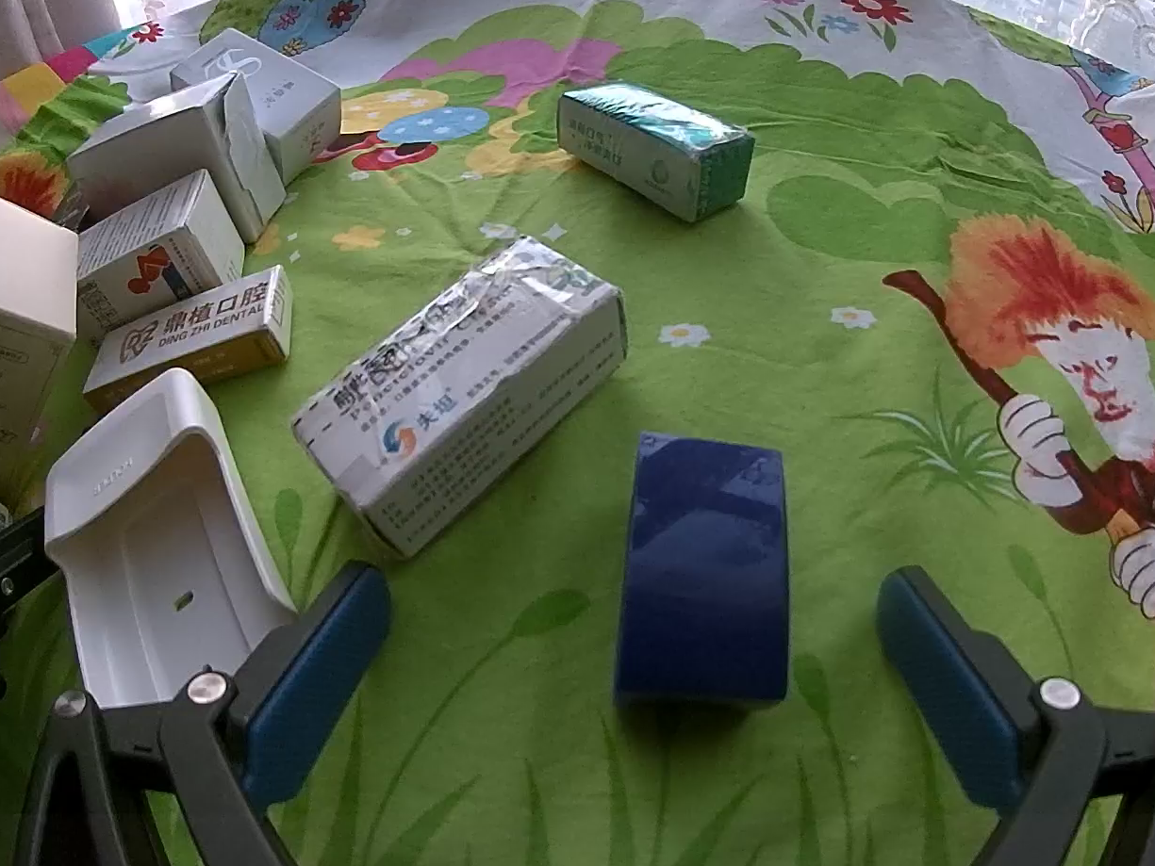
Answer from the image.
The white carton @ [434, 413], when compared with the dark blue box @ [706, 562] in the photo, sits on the left.
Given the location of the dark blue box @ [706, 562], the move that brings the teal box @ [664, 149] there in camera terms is 0.002 m right, 0.107 m down and 0.079 m back.
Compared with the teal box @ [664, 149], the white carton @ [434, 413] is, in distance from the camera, closer.
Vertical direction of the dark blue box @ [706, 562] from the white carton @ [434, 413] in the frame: down
